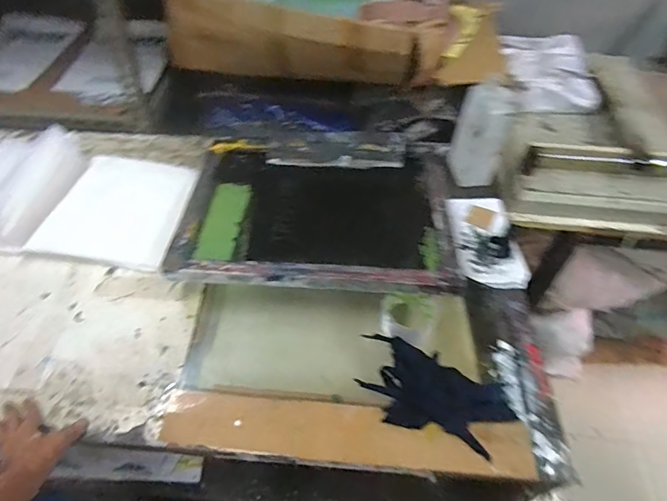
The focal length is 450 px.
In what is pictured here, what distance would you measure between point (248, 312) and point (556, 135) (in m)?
0.83

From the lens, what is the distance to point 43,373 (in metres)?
0.69

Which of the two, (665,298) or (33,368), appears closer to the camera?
(33,368)

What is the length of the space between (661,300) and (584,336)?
25.0 centimetres

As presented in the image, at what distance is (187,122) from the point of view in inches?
47.08

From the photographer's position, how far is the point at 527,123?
1107mm

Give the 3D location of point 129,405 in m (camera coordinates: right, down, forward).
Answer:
(-0.313, 0.236, 0.672)

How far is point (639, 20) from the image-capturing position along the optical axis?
1298 millimetres

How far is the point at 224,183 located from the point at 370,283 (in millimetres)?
396

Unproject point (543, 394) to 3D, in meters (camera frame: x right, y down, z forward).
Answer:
(0.312, 0.214, 0.706)

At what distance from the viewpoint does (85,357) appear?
71.2cm

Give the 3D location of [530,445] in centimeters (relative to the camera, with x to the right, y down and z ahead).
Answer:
(27.4, 27.2, 66.1)

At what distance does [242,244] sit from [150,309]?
0.653 ft

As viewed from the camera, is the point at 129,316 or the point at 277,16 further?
the point at 277,16

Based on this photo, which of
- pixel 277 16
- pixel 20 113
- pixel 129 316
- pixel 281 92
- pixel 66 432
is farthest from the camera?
pixel 281 92

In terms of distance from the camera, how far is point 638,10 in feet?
4.22

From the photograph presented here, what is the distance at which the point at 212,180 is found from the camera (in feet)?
3.04

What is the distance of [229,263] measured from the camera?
75.4cm

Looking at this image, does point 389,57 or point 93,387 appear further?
point 389,57

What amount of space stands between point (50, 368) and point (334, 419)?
461 millimetres

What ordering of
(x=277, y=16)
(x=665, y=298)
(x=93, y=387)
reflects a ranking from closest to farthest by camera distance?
(x=93, y=387)
(x=277, y=16)
(x=665, y=298)

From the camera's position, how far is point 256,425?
67.1 centimetres

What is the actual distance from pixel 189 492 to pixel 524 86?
1.18m
